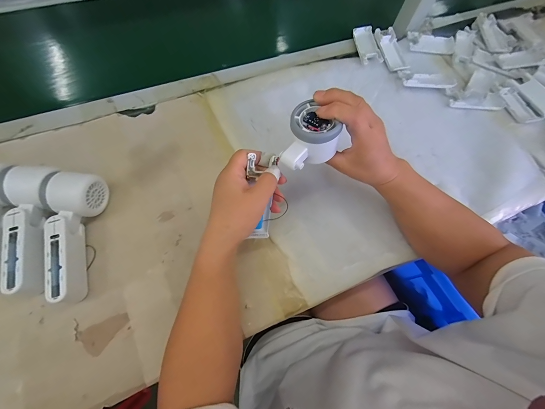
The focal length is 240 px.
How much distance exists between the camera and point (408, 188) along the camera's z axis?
1.008 ft

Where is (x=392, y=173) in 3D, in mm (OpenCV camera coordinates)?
(152, -40, 305)

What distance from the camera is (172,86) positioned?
0.437 metres

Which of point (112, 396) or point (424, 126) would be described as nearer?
point (112, 396)

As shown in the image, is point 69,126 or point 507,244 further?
point 69,126

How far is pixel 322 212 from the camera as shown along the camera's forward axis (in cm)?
36.6

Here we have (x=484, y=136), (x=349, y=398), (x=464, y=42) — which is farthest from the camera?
(x=464, y=42)

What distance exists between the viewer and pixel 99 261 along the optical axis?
321 millimetres

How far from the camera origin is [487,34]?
53.0cm

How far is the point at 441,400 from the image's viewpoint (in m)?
0.214

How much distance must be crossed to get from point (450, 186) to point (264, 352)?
423 mm

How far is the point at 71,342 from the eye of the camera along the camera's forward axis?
0.283m

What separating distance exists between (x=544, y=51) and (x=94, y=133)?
871mm

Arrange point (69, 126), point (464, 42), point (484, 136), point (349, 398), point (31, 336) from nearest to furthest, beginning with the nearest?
point (349, 398) < point (31, 336) < point (69, 126) < point (484, 136) < point (464, 42)

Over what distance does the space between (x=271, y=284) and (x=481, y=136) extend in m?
0.452

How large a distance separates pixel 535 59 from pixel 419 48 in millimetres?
226

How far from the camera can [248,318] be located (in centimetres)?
30.8

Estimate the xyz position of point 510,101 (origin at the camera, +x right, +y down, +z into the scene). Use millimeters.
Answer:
(456, -198, 460)

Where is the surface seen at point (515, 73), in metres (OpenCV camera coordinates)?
(0.493, -0.266, 0.486)

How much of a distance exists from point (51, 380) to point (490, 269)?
0.547 m

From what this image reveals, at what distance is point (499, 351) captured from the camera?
222mm

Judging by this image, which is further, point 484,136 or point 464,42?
point 464,42

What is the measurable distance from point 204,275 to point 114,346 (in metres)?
0.161
